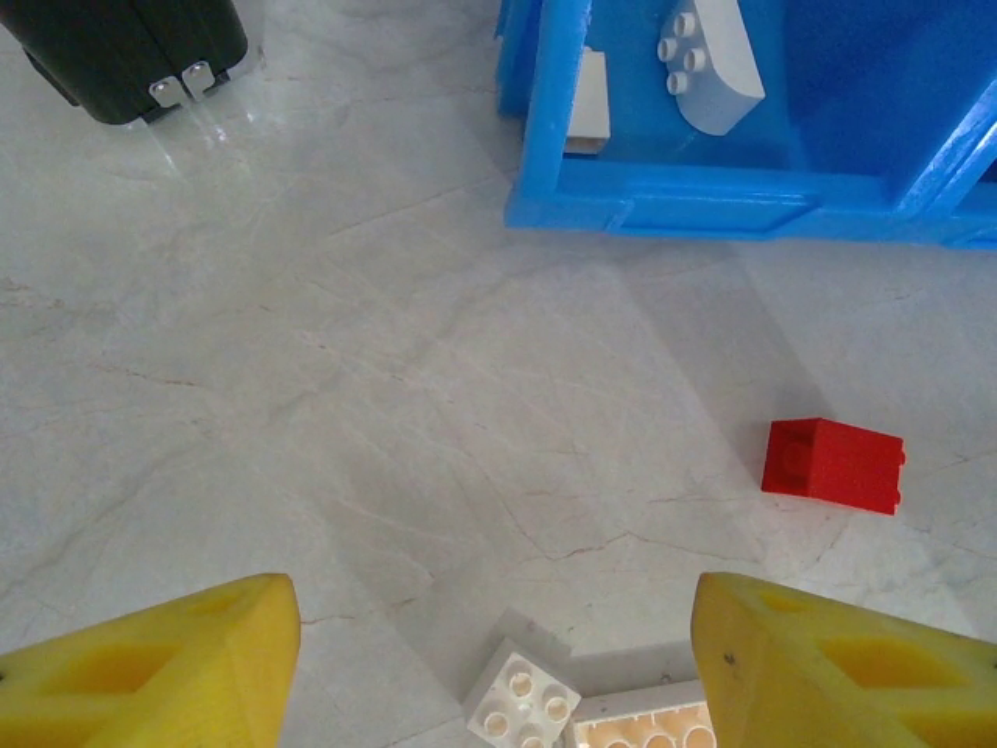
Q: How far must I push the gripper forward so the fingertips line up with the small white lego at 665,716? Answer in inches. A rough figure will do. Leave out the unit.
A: 3
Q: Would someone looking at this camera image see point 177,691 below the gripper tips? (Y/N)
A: Y.
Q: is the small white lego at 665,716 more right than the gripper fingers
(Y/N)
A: Y.
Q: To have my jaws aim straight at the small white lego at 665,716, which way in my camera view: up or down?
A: down
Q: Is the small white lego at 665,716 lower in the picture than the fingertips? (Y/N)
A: Y.
